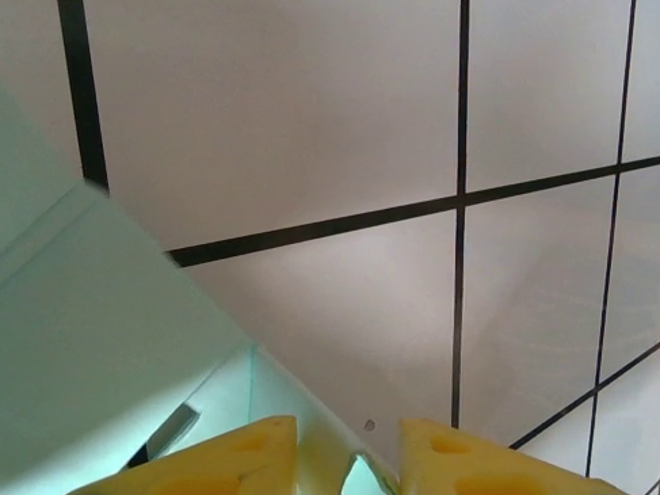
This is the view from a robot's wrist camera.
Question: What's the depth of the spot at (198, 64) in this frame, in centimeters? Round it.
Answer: It's 10cm away.

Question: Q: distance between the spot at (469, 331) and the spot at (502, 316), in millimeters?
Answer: Around 17mm.

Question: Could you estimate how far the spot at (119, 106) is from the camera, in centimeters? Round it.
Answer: The camera is 10cm from the spot at (119, 106).

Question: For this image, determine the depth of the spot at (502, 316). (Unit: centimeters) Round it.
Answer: 18cm.

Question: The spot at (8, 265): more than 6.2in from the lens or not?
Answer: nope

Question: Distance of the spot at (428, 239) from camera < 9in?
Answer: yep

